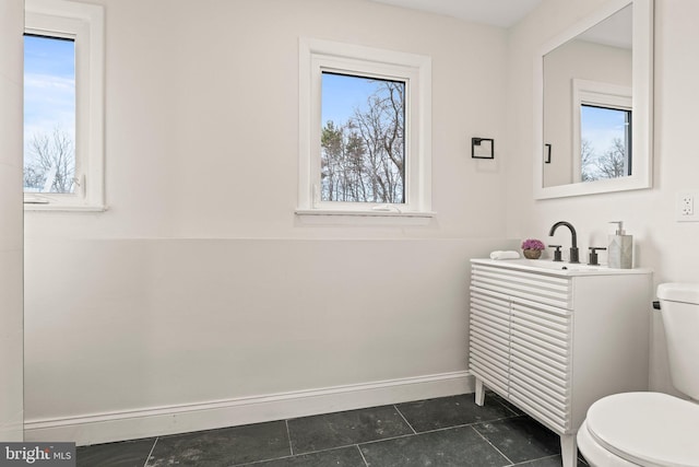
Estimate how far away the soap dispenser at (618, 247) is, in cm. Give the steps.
Edge pixels: (620, 220), (620, 268)
Actual span ≈ 21.5 cm
Apparent span = 268 − 220 = 48 px
Focal length ≈ 360 px
Distance from the camera = focal length × actual span ÷ apparent span = 360 × 21.5 ÷ 48 = 161.2 cm
